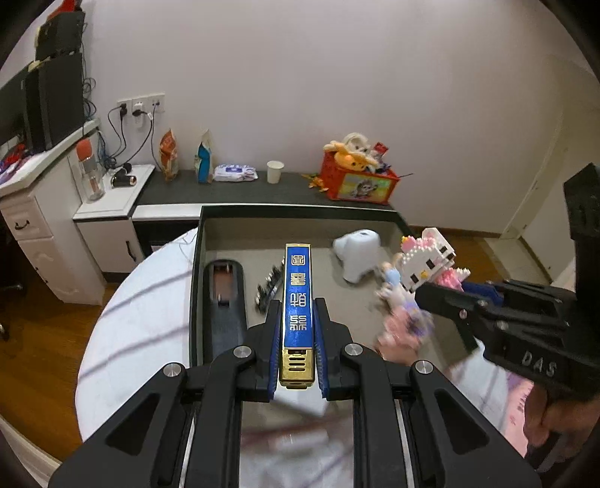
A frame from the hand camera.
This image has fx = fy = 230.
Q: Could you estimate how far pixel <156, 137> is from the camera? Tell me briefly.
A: Measured from the camera, pixel <156, 137> is 83 centimeters away.
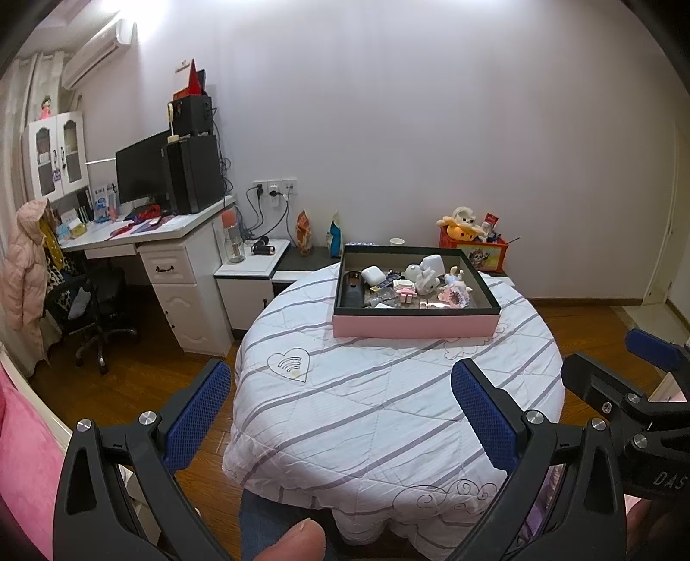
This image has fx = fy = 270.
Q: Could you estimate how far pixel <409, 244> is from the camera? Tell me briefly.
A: Measured from the camera, pixel <409, 244> is 144 centimeters away.
